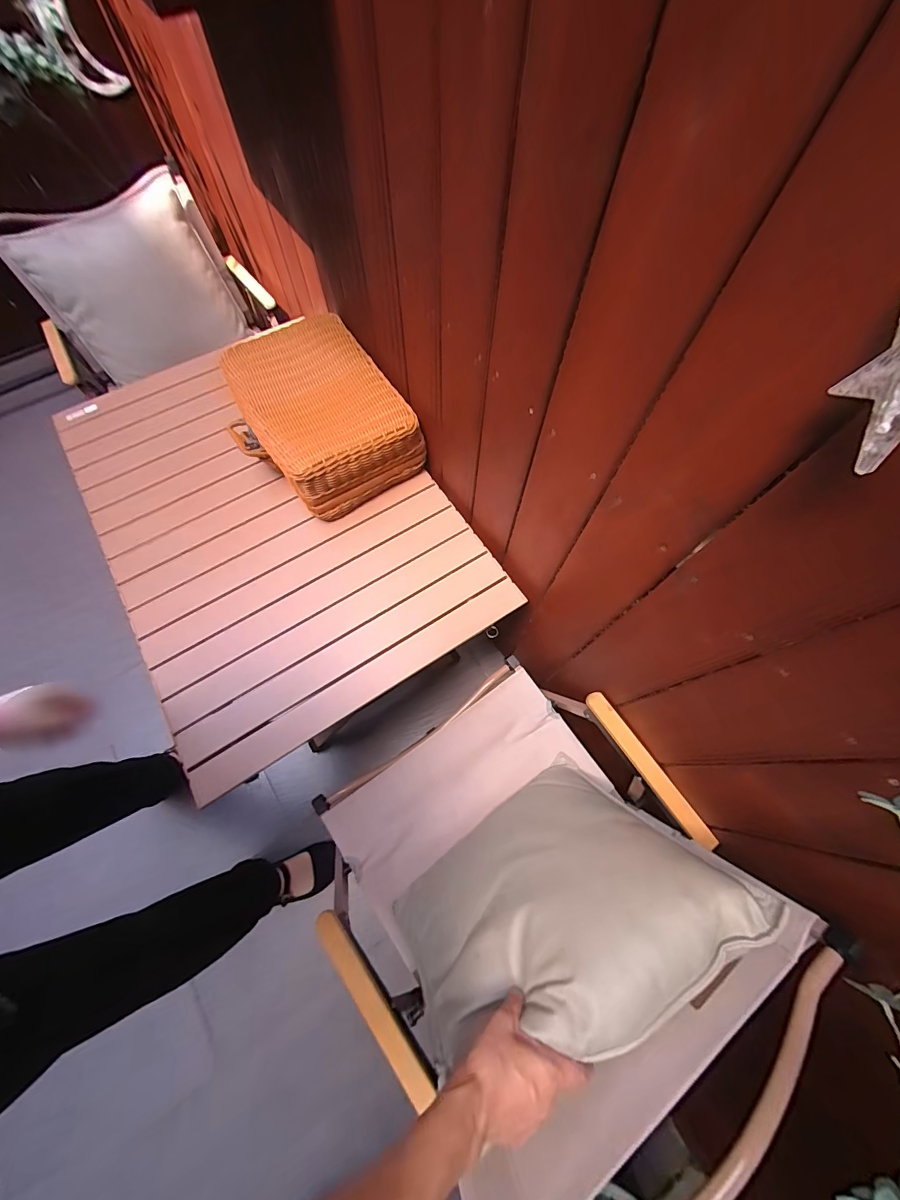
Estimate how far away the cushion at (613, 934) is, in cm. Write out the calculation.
Endpoints: (441, 1068), (705, 859)
Actual size ~ 47.0 cm
Size in the image = sqrt((705 - 441)**2 + (1068 - 859)**2) = 337 px
Focal length ~ 410 px
Distance from the camera = focal length * actual size / size in the image = 410 * 47.0 / 337 = 57.2 cm
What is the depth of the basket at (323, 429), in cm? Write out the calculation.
Endpoints: (271, 330), (381, 493)
Actual size ~ 36.8 cm
Size in the image = sqrt((381 - 271)**2 + (493 - 330)**2) = 197 px
Distance from the camera = focal length * actual size / size in the image = 410 * 36.8 / 197 = 76.6 cm
